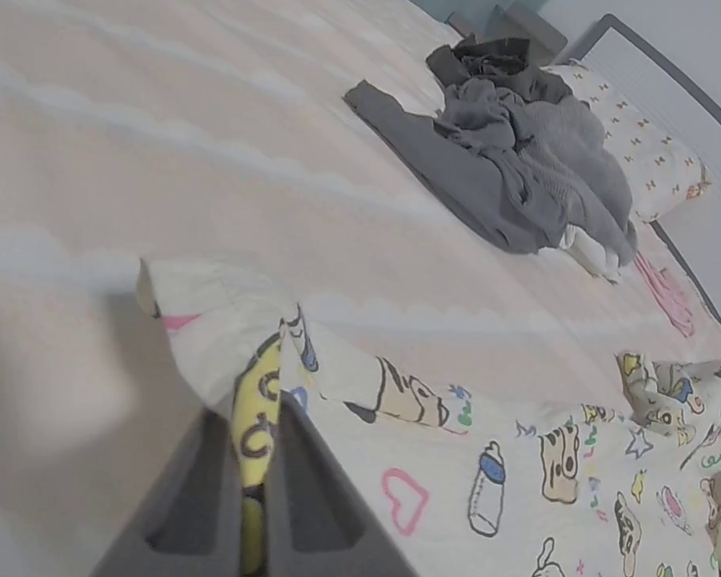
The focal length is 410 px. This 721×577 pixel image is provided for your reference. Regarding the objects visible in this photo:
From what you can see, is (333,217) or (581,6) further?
(581,6)

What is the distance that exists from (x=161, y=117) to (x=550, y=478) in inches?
9.48

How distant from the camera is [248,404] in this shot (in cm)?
7.7

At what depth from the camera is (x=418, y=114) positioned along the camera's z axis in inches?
14.59

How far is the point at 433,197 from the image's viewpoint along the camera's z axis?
28.5cm

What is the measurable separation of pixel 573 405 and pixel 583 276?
9.10 inches

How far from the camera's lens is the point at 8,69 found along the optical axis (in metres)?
0.109

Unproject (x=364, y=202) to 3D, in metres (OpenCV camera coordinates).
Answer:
(0.003, -0.046, 0.226)

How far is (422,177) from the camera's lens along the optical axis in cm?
29.2

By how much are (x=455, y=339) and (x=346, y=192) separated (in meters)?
0.093

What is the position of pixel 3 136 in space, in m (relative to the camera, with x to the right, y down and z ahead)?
(-0.119, -0.046, 0.100)

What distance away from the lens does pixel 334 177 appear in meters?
0.219

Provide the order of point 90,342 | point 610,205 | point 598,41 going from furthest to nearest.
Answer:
1. point 598,41
2. point 610,205
3. point 90,342

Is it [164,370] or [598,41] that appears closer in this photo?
[164,370]

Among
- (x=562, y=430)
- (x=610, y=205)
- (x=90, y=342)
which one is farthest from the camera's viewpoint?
(x=610, y=205)

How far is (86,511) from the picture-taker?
79 millimetres

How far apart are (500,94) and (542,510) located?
43.0cm

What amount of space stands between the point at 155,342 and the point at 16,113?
0.328 ft

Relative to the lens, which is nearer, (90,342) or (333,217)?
(90,342)

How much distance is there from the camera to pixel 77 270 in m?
0.103

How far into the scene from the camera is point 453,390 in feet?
0.550

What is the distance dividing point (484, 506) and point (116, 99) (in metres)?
0.219

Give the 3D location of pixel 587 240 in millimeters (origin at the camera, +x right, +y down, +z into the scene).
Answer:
(230, -37, 410)
